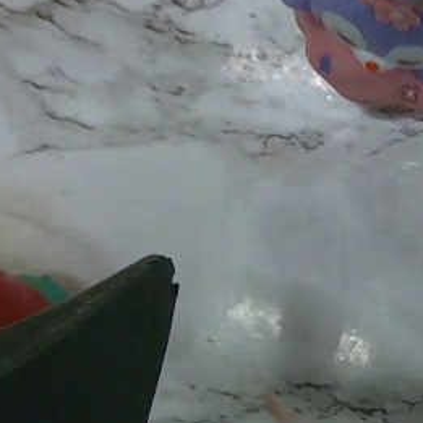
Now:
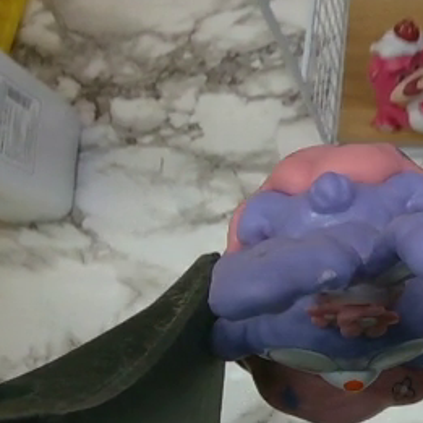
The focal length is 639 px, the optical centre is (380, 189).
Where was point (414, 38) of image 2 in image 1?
out of view
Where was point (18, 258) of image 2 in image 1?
out of view
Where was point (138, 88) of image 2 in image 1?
out of view
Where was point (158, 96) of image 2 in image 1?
out of view
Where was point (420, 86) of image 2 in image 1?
out of view
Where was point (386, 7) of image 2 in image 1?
out of view
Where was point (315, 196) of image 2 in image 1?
moved
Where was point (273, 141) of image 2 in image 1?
out of view
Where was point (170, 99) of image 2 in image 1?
out of view
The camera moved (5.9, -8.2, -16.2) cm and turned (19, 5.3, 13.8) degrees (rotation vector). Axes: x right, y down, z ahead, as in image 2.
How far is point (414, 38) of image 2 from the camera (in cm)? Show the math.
Same point in image 1: out of view, so can't triangulate
Depth by eye ≈ 31.8 cm
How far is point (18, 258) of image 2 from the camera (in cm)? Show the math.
Same point in image 1: out of view, so can't triangulate
Depth by eye ≈ 38.8 cm
